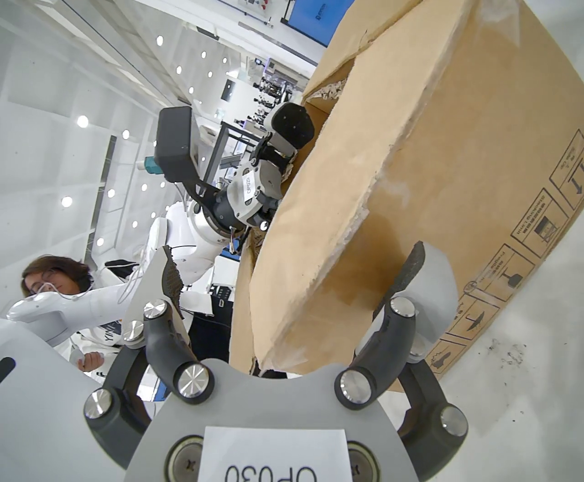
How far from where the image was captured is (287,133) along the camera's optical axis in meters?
0.247

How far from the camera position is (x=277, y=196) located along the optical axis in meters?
0.249

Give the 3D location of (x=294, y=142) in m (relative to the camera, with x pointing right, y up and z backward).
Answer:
(0.016, 0.110, -0.255)

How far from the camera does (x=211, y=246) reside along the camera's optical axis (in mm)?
303

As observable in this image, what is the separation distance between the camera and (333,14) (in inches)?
121.39

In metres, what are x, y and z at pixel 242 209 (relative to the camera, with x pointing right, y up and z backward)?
(-0.044, 0.030, -0.251)

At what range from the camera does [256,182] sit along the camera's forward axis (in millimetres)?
240

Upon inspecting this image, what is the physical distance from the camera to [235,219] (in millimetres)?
278

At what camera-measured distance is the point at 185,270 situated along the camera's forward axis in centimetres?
33.5

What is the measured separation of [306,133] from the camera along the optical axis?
252mm

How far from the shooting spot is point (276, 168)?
27.1 centimetres
